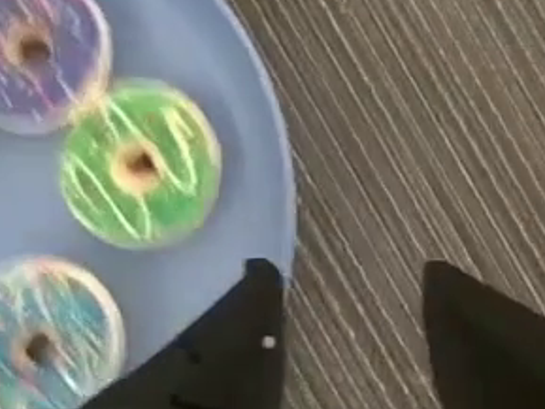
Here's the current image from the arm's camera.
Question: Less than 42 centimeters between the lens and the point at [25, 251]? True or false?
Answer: true

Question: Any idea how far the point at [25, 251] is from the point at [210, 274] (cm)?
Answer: Looks like 5.9 centimeters.

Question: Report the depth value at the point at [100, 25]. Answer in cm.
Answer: It's roughly 18.8 centimeters from the lens.

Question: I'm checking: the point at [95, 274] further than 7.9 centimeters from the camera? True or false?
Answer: true

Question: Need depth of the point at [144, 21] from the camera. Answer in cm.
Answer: Somewhere near 19.7 centimeters.

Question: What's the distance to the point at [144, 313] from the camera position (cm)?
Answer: 19.7 centimeters or so.

